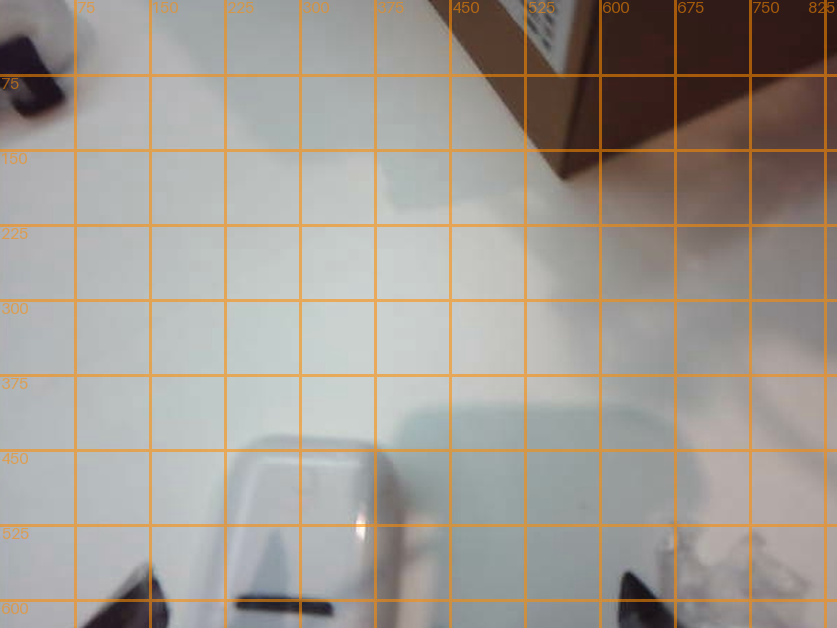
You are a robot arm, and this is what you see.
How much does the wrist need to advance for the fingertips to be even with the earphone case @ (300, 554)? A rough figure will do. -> 4 centimeters
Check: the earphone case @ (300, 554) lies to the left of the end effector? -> Yes
